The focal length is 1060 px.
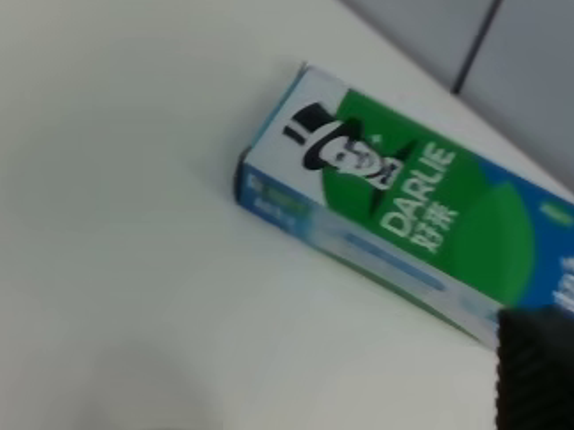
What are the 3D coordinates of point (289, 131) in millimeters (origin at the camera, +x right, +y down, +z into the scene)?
(1, -34, 430)

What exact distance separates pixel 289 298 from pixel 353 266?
0.03 metres

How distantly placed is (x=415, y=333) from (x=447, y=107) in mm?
120

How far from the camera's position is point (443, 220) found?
42.0 cm

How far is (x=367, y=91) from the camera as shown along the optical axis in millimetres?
500

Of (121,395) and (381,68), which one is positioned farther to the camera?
(381,68)

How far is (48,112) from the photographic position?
0.47 metres

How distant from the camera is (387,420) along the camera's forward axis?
1.392 ft

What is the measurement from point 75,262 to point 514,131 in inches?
8.30

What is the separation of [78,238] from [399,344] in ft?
0.46

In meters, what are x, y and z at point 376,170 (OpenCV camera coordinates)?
(0.035, -0.018, 0.426)

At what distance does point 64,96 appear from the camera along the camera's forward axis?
1.552ft

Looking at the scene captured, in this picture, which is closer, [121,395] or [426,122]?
[121,395]

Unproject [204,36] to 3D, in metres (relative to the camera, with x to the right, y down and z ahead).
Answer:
(-0.039, -0.085, 0.501)

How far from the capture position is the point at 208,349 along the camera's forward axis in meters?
0.43

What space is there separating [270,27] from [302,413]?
19.0 centimetres

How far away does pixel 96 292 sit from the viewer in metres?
0.43

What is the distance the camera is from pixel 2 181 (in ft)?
1.47

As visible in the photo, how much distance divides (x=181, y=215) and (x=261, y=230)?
0.114 ft

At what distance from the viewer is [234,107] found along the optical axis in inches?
19.08
